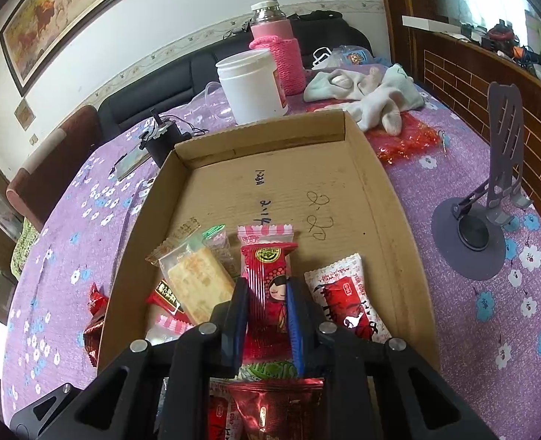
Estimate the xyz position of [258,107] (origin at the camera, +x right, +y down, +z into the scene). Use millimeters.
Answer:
(-16, -158, 294)

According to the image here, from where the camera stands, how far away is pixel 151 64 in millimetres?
1168

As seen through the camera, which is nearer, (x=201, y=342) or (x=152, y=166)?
(x=201, y=342)

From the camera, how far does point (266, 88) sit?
275 millimetres

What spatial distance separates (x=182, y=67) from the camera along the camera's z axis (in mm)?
1072

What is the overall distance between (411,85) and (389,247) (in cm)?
24.9

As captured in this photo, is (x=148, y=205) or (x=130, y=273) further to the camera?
(x=148, y=205)

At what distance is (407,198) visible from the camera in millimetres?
174

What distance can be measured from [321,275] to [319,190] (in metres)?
0.085

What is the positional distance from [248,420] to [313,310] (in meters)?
0.073

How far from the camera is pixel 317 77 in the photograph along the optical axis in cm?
30.9

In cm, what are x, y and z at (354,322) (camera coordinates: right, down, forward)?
(4.7, 5.6, 11.0)

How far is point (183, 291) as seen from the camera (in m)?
0.136

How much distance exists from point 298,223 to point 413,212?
100 mm

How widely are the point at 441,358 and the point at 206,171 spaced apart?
0.949ft

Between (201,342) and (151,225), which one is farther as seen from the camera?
(151,225)

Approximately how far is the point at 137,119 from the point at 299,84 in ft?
4.397

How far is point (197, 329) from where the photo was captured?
0.075m

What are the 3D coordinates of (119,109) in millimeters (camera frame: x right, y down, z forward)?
(-1025, -759, 1175)

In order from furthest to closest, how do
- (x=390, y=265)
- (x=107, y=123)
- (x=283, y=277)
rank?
1. (x=107, y=123)
2. (x=390, y=265)
3. (x=283, y=277)

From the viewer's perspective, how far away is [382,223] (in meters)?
0.151

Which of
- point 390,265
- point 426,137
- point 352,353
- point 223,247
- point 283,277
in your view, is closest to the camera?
point 352,353

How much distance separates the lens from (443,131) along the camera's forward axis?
191 mm
